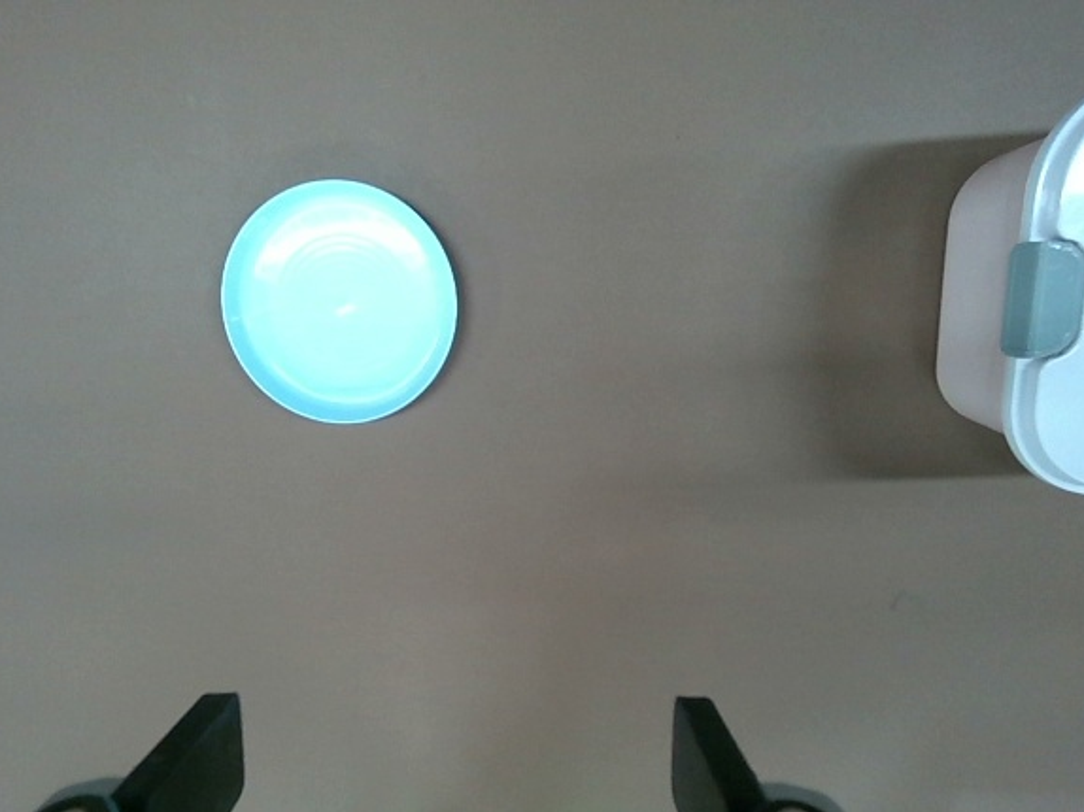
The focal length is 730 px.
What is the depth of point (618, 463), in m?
0.60
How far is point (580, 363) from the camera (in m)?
0.58
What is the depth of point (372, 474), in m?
0.61
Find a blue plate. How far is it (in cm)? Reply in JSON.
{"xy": [338, 297], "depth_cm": 57.4}
